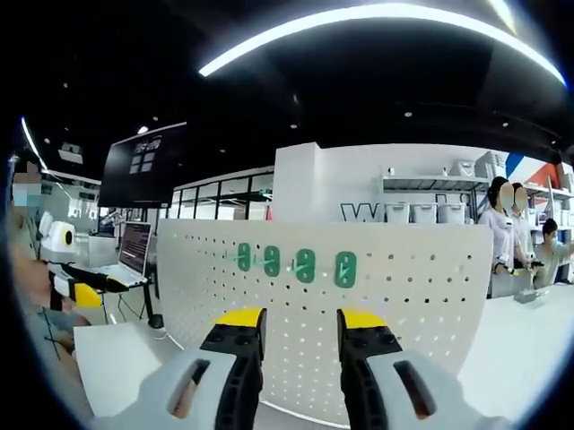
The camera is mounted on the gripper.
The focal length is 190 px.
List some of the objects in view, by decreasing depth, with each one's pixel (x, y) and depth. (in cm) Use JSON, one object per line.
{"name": "white storage bin", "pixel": [398, 213], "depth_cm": 188.7}
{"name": "metal shelving rack", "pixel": [438, 180], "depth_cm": 180.8}
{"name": "white storage bin", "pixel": [426, 213], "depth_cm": 175.4}
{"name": "white storage bin", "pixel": [452, 213], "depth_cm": 162.0}
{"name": "white pegboard", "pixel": [429, 284], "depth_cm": 17.1}

